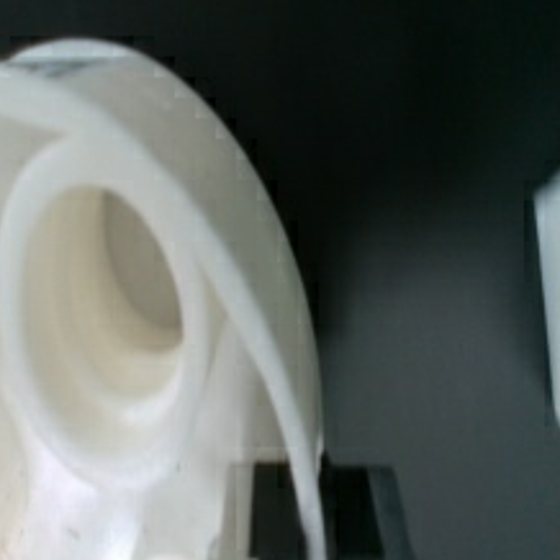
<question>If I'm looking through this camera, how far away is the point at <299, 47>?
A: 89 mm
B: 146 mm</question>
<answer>A: 89 mm</answer>
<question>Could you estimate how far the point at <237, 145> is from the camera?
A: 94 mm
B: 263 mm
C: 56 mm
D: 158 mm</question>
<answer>A: 94 mm</answer>
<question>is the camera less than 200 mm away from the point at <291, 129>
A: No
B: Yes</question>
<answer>B: Yes</answer>
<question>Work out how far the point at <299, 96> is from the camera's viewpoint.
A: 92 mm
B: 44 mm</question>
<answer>A: 92 mm</answer>
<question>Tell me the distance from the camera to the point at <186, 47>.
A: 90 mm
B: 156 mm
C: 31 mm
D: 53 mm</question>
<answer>A: 90 mm</answer>
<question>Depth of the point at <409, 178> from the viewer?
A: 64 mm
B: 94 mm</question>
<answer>B: 94 mm</answer>
